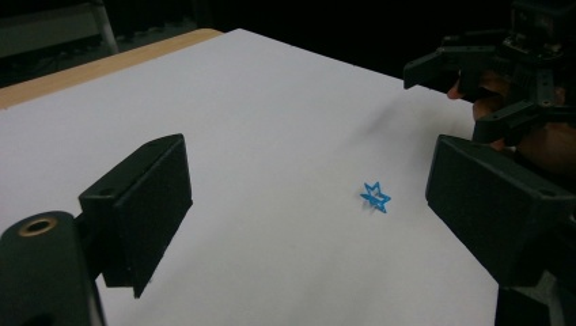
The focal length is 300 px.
Say the depth of the star at (375, 197). Give it in inches. -> 11.0
Distance of point (333, 287) from the lens in inches? -> 8.4
Is point (451, 105) set back farther from the camera than point (125, 30)? Yes or no? -> no
